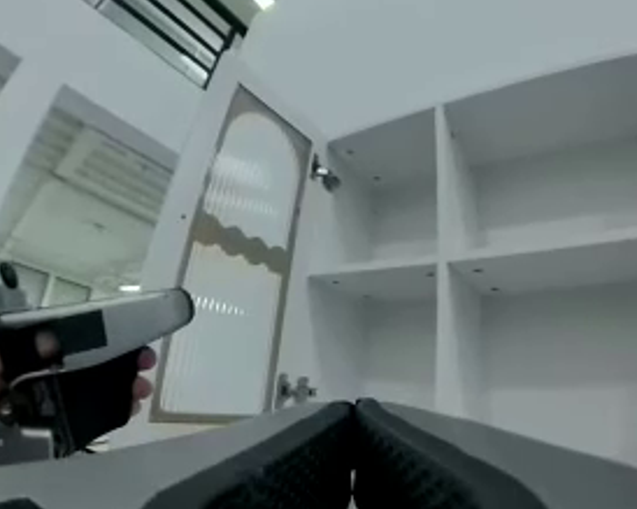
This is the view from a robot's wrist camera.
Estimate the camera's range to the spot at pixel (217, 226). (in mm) Roughly 558mm.
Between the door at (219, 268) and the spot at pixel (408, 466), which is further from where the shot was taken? The door at (219, 268) is deeper.
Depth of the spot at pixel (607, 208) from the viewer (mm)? About 578mm.
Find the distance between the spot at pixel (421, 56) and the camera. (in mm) It's about 1083mm away.
